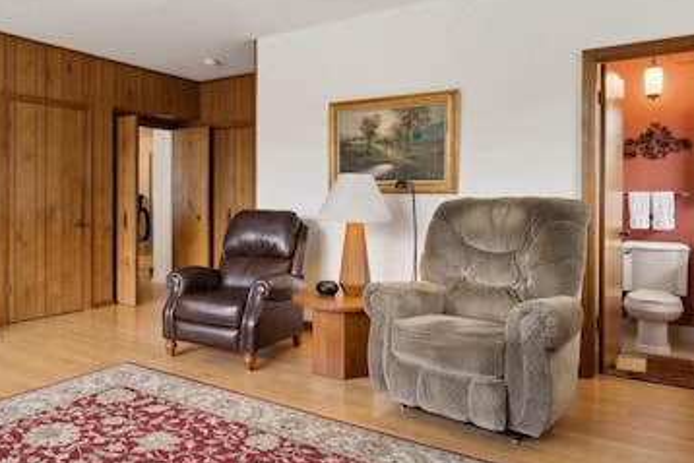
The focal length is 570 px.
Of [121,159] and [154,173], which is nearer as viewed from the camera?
[121,159]

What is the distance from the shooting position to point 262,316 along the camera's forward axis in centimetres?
354

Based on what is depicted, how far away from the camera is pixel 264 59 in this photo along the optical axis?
4.77m

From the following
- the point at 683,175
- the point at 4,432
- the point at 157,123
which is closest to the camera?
the point at 4,432

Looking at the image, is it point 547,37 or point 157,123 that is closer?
point 547,37

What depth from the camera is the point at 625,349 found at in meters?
4.62

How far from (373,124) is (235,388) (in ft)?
7.15

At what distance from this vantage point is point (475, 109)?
3938 millimetres

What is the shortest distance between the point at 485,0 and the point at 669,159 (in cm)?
216

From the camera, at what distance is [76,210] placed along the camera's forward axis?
5005 millimetres

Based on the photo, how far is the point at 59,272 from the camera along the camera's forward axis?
4.87 metres

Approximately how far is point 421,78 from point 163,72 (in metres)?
3.08

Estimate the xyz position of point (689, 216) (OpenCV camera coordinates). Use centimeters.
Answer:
(260, -13, 492)

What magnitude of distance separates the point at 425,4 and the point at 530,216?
1788 mm

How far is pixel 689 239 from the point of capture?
4913 mm

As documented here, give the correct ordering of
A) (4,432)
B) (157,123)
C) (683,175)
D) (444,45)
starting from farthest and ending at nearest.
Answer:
(157,123) > (683,175) > (444,45) > (4,432)

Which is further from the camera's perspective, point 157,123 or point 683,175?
point 157,123

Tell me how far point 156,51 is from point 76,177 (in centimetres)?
138

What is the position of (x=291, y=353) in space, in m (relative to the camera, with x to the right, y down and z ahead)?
(-0.40, 0.85, 4.01)

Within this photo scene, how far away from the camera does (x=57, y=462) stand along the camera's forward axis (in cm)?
213

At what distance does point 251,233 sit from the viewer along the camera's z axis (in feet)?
14.0

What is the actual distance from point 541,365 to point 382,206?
1395 mm

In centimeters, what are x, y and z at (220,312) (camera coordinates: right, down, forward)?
(-81, 51, 355)
